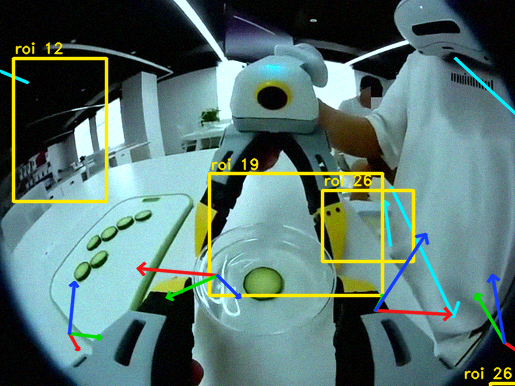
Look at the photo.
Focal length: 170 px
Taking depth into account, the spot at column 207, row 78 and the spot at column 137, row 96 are 2.001 m apart.
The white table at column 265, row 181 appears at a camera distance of 0.338 m.
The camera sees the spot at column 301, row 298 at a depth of 0.115 m.
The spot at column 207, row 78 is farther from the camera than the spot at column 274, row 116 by 3.601 m.
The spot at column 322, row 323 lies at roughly 0.092 m from the camera.
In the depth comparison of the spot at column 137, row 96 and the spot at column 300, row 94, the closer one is the spot at column 300, row 94.
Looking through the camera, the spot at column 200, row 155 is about 0.633 m away.
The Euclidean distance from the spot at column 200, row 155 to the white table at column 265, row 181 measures 0.412 m.
